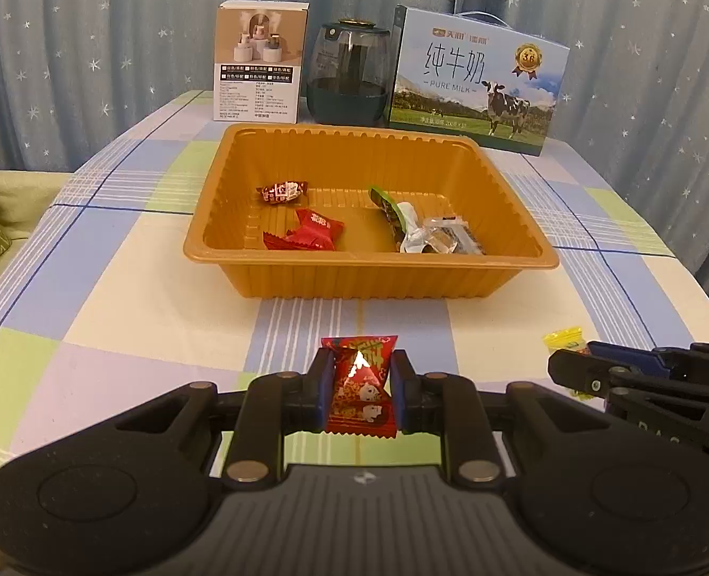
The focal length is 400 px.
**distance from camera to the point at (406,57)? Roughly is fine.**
around 20 inches

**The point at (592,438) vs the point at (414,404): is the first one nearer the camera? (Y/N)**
Y

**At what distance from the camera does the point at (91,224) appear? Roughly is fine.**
around 13 inches

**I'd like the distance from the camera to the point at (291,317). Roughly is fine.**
around 12 inches

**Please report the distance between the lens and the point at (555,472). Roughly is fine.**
around 2 inches

